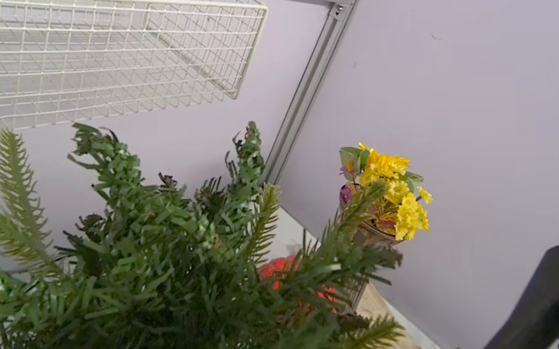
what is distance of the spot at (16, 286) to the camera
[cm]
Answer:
Maybe 13.2 centimeters.
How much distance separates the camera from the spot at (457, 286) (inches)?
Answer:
Roughly 30.6 inches from the viewpoint.
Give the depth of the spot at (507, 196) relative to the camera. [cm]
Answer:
It's about 71.3 centimeters away.
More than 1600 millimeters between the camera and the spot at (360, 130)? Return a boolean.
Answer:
false
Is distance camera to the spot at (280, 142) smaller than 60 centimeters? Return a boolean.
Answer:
false
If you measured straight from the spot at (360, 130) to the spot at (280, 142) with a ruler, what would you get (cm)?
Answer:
They're about 16.4 centimeters apart.
